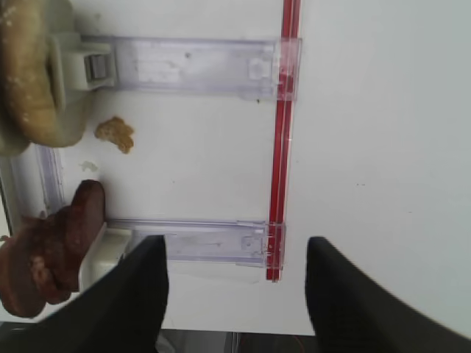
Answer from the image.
**What depth does the camera see the meat patties at? Answer in a sentence.**
The camera is separated from the meat patties by 22.2 centimetres.

**The crumb — how wide is it in reality? Answer in a sentence.**
Side to side, the width of the crumb is about 2.5 centimetres.

**Let me check the distance from the crumb seen at (115, 134) to the meat patties seen at (47, 246). Answer in a sentence.**
distance from the crumb to the meat patties is roughly 8.2 centimetres

